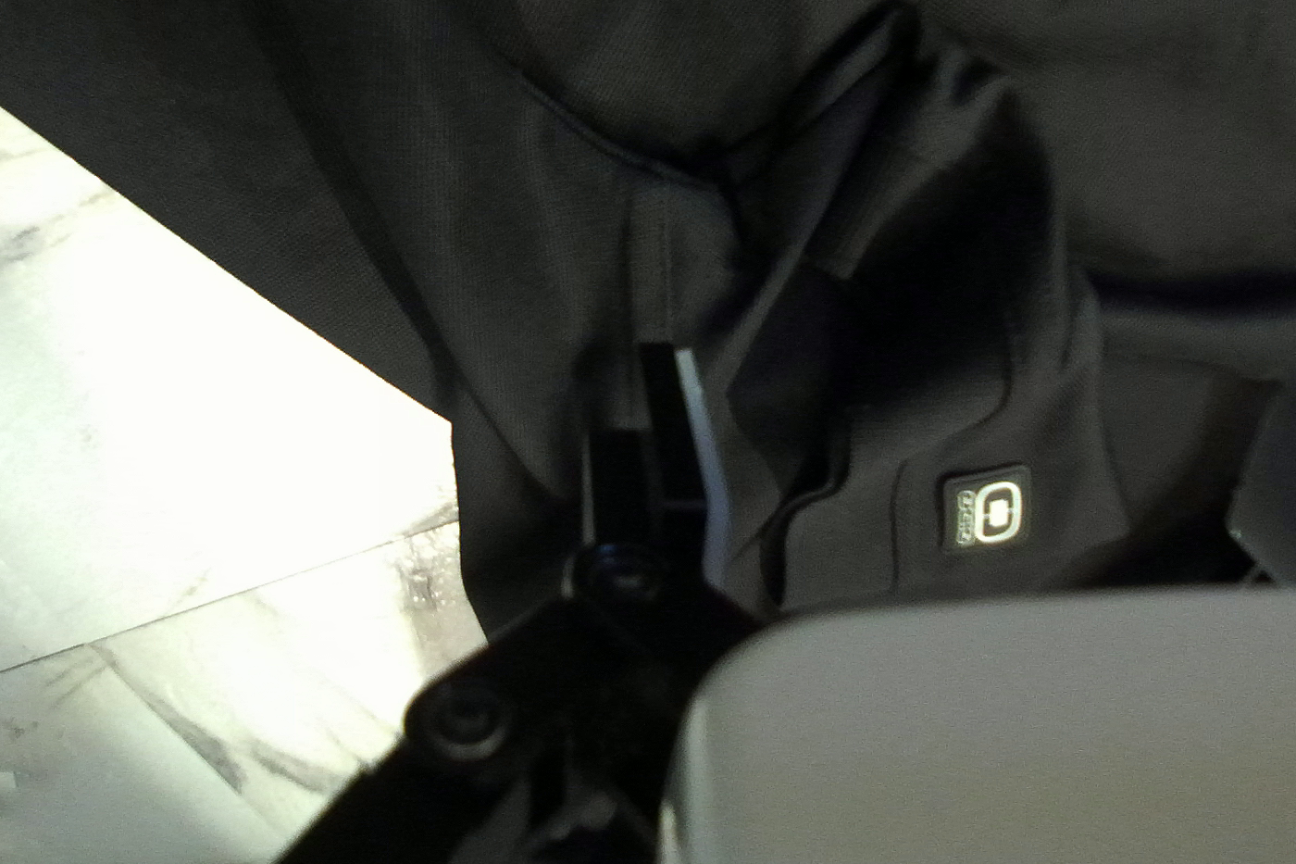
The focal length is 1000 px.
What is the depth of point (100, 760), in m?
0.307
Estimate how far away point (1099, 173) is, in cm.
20.7
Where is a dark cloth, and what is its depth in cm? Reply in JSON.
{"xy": [944, 136], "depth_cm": 19.2}
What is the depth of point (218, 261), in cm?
20.9
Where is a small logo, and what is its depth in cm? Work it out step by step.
Pixel: (987, 497)
Edge pixels: (946, 509), (1028, 507)
Size in pixels = sqrt((1028 - 946)^2 + (509 - 507)^2) = 82 px
Actual size: about 2.1 cm
Distance from the camera = focal length * actual size / size in pixels = 1000 * 2.1 / 82 = 25.6 cm
